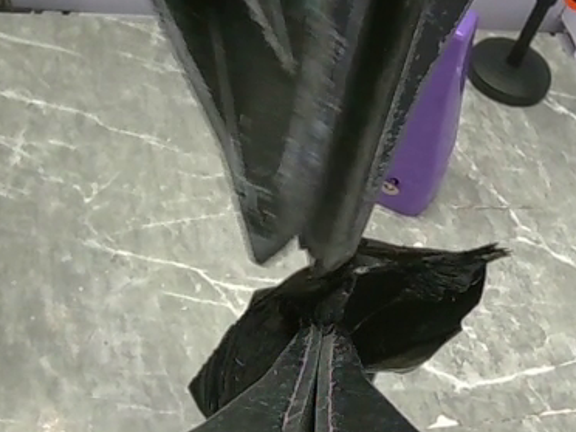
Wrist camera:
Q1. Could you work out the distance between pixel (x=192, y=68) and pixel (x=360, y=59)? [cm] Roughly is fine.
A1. Roughly 4 cm.

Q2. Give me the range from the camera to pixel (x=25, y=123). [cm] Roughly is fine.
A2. Roughly 64 cm.

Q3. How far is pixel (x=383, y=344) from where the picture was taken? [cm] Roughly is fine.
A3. Roughly 14 cm.

